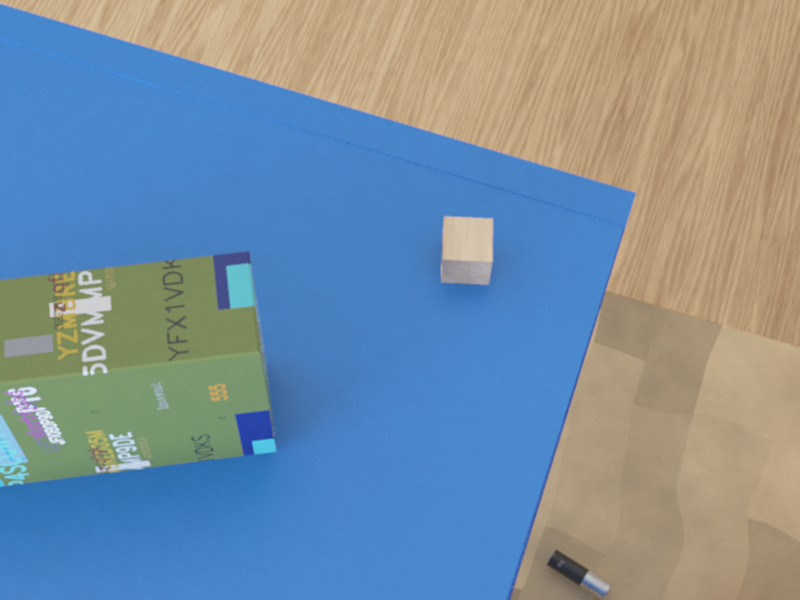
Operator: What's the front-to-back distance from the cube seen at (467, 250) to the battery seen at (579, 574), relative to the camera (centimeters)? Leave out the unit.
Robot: 56.5
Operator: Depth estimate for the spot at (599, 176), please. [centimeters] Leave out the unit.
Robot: 203.4
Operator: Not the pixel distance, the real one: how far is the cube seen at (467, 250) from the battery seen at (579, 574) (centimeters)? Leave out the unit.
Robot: 62.0
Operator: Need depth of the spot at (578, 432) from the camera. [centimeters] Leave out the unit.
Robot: 119.8
